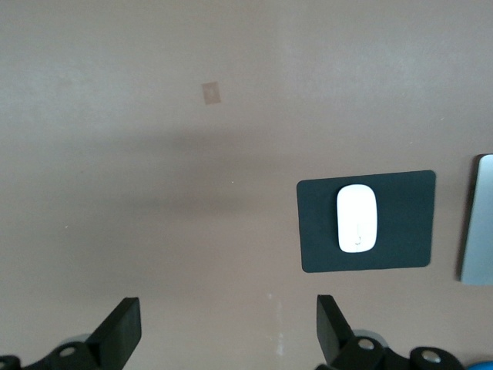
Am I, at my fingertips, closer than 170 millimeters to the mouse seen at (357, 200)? No.
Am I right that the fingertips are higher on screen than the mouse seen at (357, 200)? No.
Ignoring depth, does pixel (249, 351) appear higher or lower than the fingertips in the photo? Lower.
